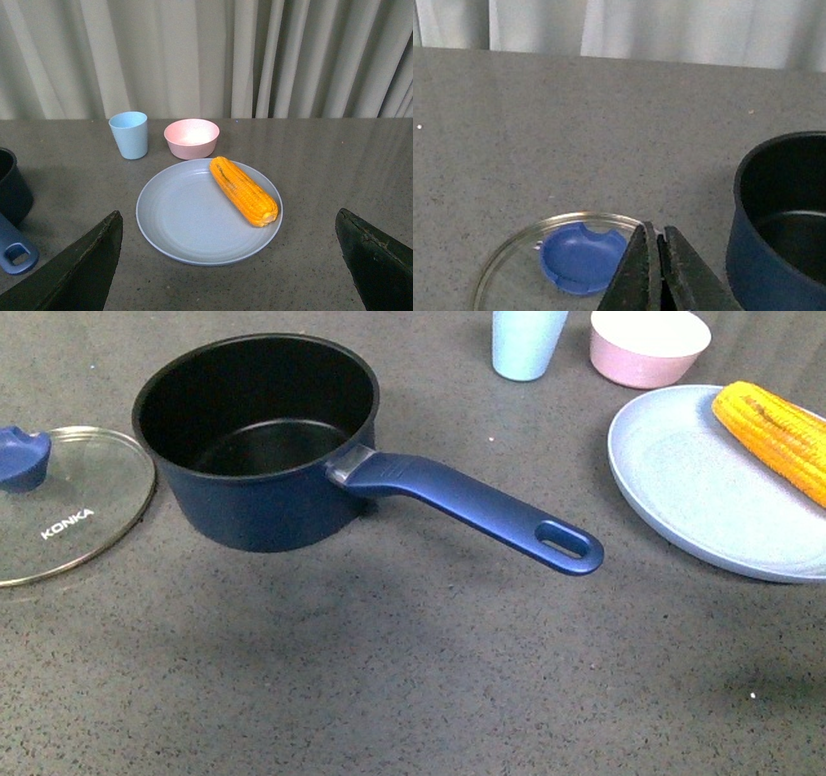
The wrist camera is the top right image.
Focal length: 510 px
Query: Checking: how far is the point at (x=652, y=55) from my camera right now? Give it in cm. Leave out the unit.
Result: 71.2
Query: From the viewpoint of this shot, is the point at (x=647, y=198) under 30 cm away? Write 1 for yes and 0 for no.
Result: 0
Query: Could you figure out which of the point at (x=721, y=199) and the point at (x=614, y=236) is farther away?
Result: point at (x=721, y=199)
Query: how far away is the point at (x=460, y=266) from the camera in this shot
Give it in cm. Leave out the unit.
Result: 39.4
